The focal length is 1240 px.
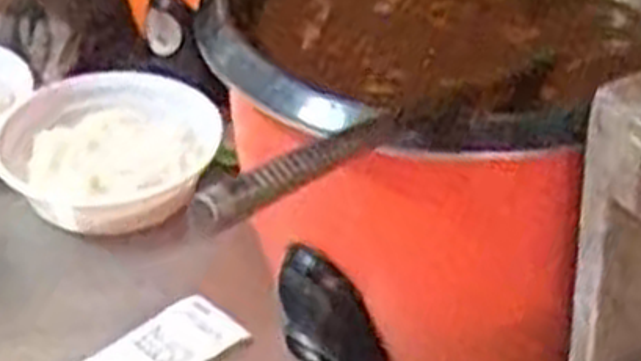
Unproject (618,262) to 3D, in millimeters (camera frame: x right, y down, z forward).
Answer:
(138, 38, 577)

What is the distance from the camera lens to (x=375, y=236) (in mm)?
651

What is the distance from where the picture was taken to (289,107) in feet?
2.092

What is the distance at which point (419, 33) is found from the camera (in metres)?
0.720

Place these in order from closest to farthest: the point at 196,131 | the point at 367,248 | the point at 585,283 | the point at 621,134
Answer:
the point at 621,134 → the point at 585,283 → the point at 367,248 → the point at 196,131

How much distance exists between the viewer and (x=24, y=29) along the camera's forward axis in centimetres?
101.3

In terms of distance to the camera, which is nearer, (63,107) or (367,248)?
(367,248)

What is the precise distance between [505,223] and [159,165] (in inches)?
13.64

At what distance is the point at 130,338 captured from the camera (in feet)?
2.620

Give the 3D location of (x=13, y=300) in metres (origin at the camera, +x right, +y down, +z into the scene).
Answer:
(-0.213, 0.083, 0.859)

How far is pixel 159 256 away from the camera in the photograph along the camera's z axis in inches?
33.43

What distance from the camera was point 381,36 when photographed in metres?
0.713

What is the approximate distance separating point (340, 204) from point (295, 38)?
102 millimetres

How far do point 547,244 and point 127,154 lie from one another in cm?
39.1

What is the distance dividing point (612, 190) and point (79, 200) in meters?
0.446

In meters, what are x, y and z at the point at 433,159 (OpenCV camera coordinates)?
(0.054, -0.010, 0.599)

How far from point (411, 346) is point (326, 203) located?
3.84 inches

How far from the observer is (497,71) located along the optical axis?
67.9 centimetres

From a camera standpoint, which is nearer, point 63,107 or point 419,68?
point 419,68

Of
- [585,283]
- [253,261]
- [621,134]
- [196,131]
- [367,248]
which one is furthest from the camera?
[196,131]

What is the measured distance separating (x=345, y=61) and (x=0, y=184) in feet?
1.078

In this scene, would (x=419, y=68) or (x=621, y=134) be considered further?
(x=419, y=68)

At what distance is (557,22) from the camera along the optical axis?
2.328 feet
